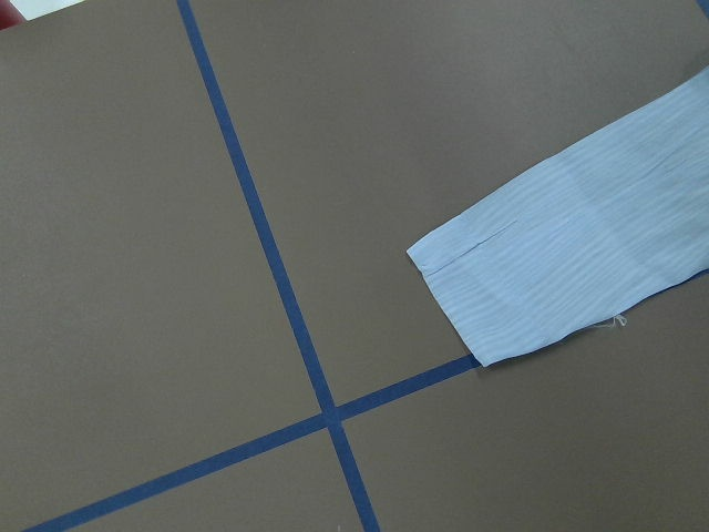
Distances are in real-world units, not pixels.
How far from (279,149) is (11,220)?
0.695ft

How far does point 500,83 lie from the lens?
40.6cm

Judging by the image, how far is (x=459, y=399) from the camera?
0.35 meters

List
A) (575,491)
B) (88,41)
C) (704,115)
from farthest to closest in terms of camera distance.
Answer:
(88,41)
(704,115)
(575,491)

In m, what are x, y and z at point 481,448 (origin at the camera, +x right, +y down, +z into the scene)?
(0.084, 0.119, 0.343)

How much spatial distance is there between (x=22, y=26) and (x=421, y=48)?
0.34m

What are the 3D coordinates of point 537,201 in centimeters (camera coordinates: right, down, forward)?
(13.5, -5.0, 38.2)

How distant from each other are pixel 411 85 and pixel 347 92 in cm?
5.1

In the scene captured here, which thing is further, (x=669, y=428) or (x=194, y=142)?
(x=194, y=142)

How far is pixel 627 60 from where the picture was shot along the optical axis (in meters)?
0.41

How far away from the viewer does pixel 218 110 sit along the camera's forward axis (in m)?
0.41

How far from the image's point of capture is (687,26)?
0.41m

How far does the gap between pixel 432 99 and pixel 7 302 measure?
0.35m

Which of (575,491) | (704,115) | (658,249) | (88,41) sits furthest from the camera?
(88,41)

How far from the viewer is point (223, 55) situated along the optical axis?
16.57 inches

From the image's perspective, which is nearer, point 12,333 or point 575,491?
point 575,491

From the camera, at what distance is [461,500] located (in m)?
0.34

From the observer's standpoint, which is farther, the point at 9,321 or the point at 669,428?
the point at 9,321

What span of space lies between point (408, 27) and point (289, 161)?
0.15m

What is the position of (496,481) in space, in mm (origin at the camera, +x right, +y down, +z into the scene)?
(93, 139, 338)

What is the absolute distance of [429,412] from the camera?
34.9 centimetres

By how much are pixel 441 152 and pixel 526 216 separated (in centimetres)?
8.0

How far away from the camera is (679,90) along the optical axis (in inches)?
15.75
